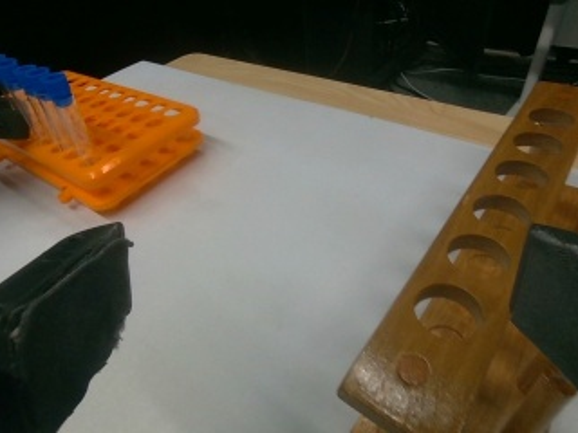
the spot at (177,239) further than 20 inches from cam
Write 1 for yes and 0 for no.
0

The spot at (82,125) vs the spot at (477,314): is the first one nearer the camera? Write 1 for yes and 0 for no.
0

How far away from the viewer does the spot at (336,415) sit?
7.7 inches

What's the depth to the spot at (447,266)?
5.9 inches

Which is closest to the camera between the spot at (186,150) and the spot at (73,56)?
the spot at (186,150)

